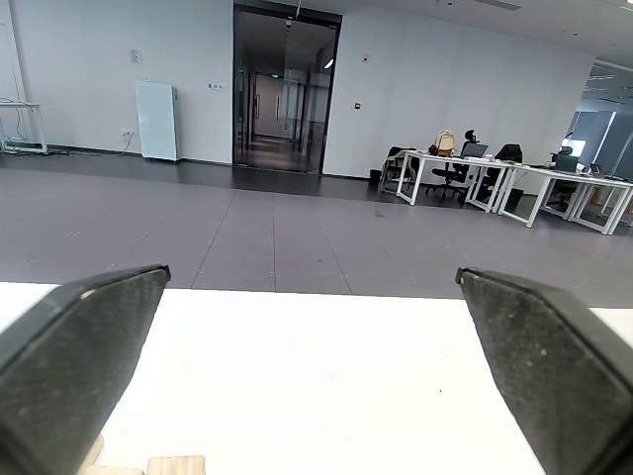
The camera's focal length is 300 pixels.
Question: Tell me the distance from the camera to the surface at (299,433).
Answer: It's roughly 9.8 inches from the lens.

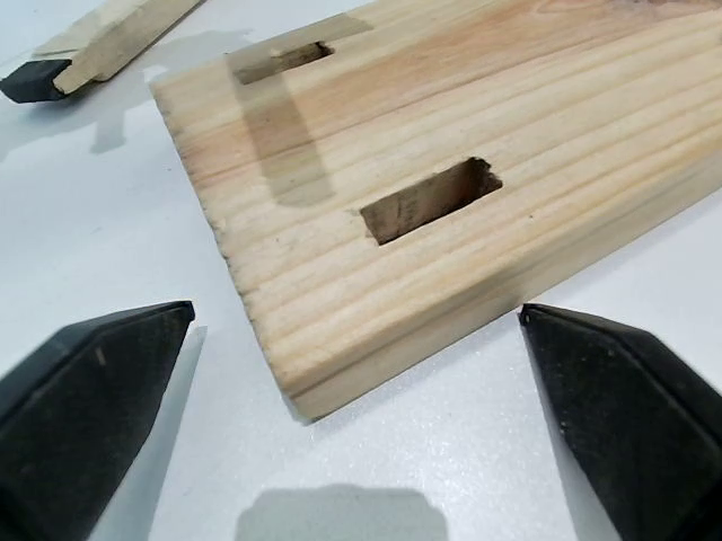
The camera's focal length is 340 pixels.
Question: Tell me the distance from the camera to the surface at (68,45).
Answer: It's roughly 7.7 inches from the lens.

